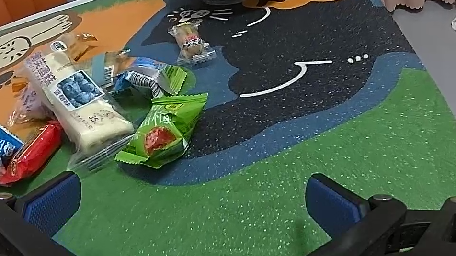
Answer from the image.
Which way should I push the green packet at 164,133 to get it closer to the cake: right or left, from the camera's view?

left

If this photo were flipped vertically, top to bottom, would the cake be on the right or left side of the green packet at 164,133?

left

